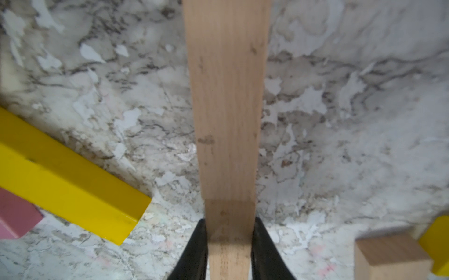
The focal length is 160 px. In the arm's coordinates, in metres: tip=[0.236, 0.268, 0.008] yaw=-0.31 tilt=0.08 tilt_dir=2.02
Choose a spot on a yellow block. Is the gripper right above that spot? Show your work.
Yellow block: pixel (45, 173)
Spot straight below the gripper: (226, 228)
Gap right in the picture ≈ -0.082 m
Gap up in the picture ≈ 0.042 m
Picture right, in the arm's axes = (cos(yaw), sin(yaw)) = (cos(-0.31), sin(-0.31)) = (0.952, -0.305)
Picture up, in the arm's axes = (-sin(yaw), cos(yaw)) = (0.305, 0.952)
Move = gap right × picture right + gap up × picture up = -0.082 × (0.952, -0.305) + 0.042 × (0.305, 0.952) = (-0.065, 0.065) m
Target = tip + move = (0.236, 0.268) + (-0.065, 0.065) = (0.171, 0.333) m
Length of the move = √((-0.065)² + 0.065²) = 0.092 m
Lined up (within 0.02 m)? 0.092 ≥ 0.02, so no
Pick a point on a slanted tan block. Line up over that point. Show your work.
Slanted tan block: pixel (389, 258)
Spot straight below the gripper: (226, 228)
Gap right in the picture ≈ 0.090 m
Gap up in the picture ≈ -0.007 m
Picture right, in the arm's axes = (cos(yaw), sin(yaw)) = (cos(-0.31), sin(-0.31)) = (0.952, -0.305)
Picture up, in the arm's axes = (-sin(yaw), cos(yaw)) = (0.305, 0.952)
Move = gap right × picture right + gap up × picture up = 0.090 × (0.952, -0.305) + (-0.007) × (0.305, 0.952) = (0.084, -0.034) m
Target = tip + move = (0.236, 0.268) + (0.084, -0.034) = (0.320, 0.234) m
Length of the move = √(0.084² + (-0.034)²) = 0.091 m
Already lined up (within 0.02 m)? 0.091 ≥ 0.02, so no
